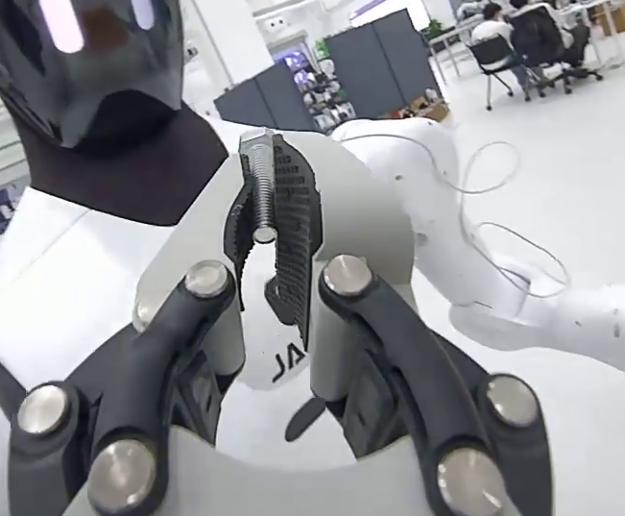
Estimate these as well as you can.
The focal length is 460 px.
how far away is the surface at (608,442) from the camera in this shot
~1.333 meters
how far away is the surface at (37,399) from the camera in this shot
~0.074 meters
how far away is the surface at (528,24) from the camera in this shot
~3.717 meters
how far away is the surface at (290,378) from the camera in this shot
~0.282 meters
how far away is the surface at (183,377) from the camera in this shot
~0.081 meters
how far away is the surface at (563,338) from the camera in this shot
~0.546 meters
